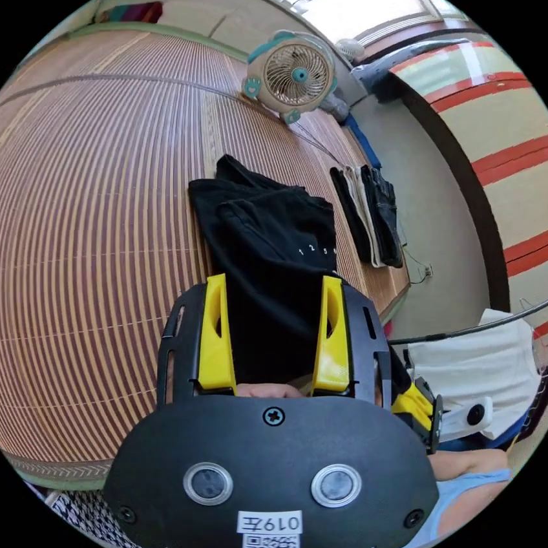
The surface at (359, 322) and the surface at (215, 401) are 7.3 cm apart.
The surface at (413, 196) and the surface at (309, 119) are 102.4 cm apart.
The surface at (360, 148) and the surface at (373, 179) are 101.7 cm apart.
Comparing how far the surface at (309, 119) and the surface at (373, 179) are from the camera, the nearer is the surface at (373, 179).
